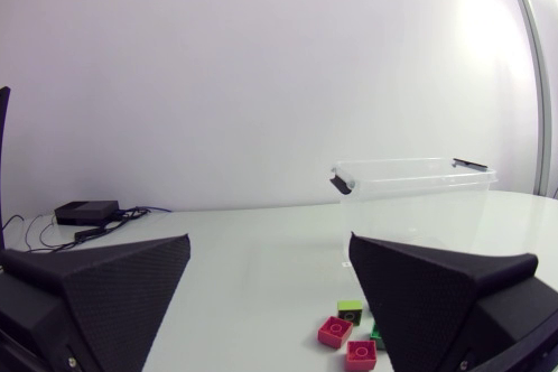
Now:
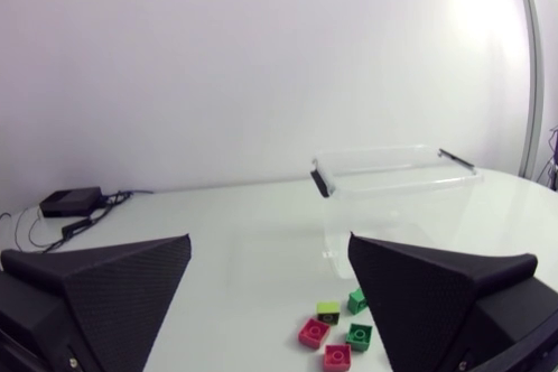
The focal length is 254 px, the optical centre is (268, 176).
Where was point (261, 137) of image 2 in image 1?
[281, 160]
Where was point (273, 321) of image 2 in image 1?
[291, 322]
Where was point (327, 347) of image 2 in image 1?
[350, 344]
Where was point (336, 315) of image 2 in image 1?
[358, 313]
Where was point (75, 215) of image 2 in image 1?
[90, 225]
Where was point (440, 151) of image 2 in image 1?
[455, 161]
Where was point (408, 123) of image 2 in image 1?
[423, 148]
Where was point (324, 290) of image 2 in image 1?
[343, 294]
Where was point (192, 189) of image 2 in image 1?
[210, 210]
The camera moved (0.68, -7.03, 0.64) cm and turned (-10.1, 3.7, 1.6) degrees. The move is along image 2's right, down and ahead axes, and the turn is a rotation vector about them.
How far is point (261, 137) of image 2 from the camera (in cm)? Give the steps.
Same point in image 1: (281, 160)
Lens distortion: small
With the camera's turn undone = (281, 160) rotated by (10.1, -3.7, -1.6) degrees = (264, 114)
Parallax in y = 114 − 137 = -23 px
Pixels from centre = 114 − 176 = -62 px
Depth = (focal length × move down − pixels from centre × move ahead) ÷ parallax = (254 × (-7.03) − (-62) × 0.64) ÷ (-23) = (-1785.62 − (-39.68)) ÷ (-23) = -1745.94 ÷ (-23) = 75.9 cm
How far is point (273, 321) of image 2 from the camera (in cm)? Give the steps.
Same point in image 1: (291, 322)
Lens distortion: too large to triangulate
Estimated depth ≈ 32.6 cm
